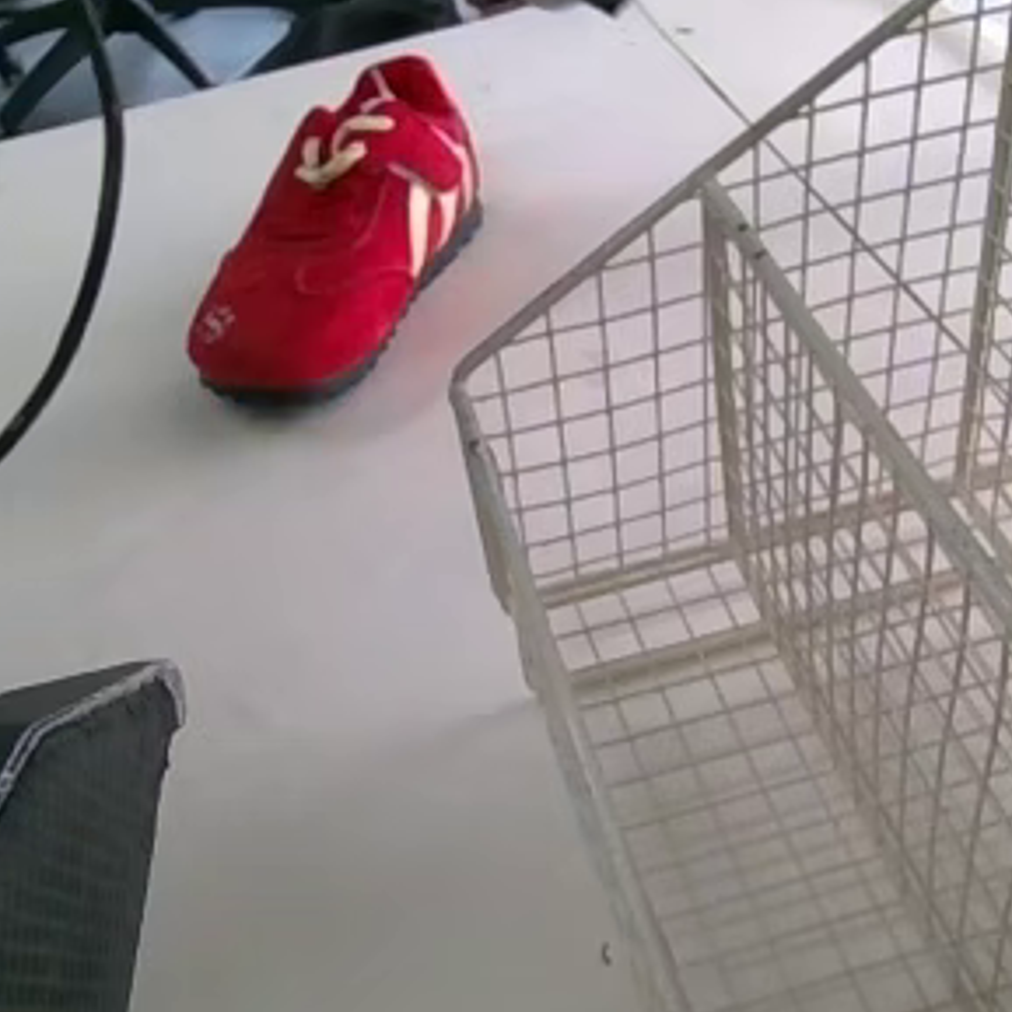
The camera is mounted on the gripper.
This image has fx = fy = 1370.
Operator: how wide is the small red shoe, more than 9 cm?
Robot: no
